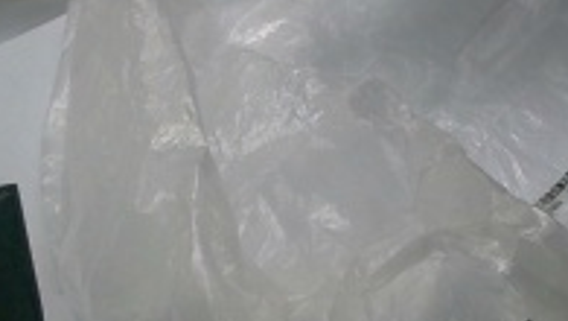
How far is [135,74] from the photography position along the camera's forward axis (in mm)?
145

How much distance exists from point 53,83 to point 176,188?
0.400 feet

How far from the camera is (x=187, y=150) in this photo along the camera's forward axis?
4.90 inches

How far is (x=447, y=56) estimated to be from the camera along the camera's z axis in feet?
0.801

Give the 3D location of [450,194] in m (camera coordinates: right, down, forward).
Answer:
(0.049, 0.010, 0.186)

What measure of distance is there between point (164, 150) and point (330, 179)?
7.8 cm

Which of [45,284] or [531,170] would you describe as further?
[531,170]

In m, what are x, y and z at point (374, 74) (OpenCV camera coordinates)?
(0.033, -0.031, 0.233)

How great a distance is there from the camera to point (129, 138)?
0.138m

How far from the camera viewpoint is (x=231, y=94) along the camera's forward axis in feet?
0.721

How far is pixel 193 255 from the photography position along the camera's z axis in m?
0.111

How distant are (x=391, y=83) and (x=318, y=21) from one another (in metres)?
0.042

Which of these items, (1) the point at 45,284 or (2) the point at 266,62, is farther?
(2) the point at 266,62

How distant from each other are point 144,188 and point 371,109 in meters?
0.109

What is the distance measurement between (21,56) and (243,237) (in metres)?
0.116

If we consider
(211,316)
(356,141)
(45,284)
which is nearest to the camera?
(211,316)

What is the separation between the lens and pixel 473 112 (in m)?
0.224

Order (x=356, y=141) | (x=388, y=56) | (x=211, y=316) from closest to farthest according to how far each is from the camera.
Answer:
(x=211, y=316) < (x=356, y=141) < (x=388, y=56)

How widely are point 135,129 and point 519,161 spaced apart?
0.133 meters

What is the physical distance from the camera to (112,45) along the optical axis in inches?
6.29

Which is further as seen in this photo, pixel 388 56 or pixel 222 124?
pixel 388 56

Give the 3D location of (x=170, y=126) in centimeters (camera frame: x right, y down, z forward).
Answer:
(-2.3, -0.7, 13.0)

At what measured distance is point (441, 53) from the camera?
24.6cm
